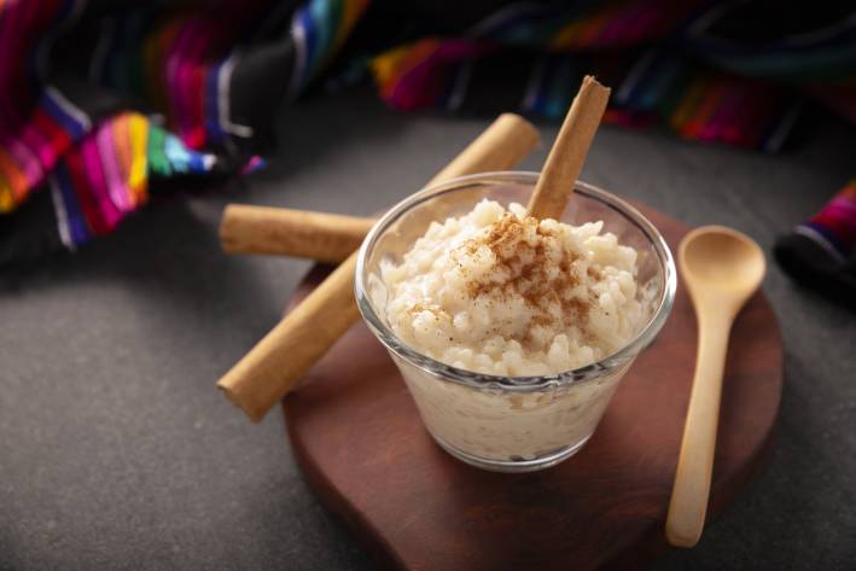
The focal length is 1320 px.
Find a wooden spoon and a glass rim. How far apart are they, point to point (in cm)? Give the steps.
Wooden spoon: pixel (716, 310), depth ~ 42.2 cm
Glass rim: pixel (516, 380), depth ~ 34.6 cm
Gap in the image plane ~ 7.1 cm
Depth gap = 42.2 - 34.6 = 7.6 cm
Straight-line distance = sqrt(gap in the image plane**2 + depth gap**2) = sqrt(7.1**2 + 7.6**2) = 10.4 cm
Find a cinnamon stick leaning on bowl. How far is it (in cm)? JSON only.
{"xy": [338, 290], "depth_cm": 42.2}
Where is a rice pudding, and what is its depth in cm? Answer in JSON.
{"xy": [513, 325], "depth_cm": 36.4}
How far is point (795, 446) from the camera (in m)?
0.42
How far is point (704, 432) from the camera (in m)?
0.38
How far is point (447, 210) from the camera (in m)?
0.42
